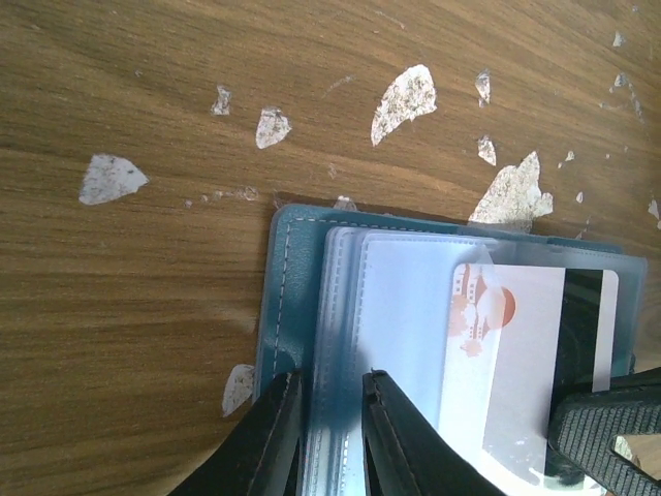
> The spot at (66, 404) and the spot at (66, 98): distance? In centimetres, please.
Close to 5.6 centimetres.
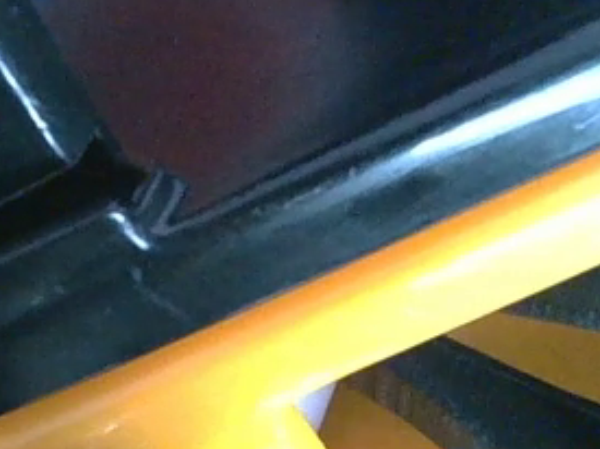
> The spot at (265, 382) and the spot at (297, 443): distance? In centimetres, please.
Close to 1.4 centimetres.
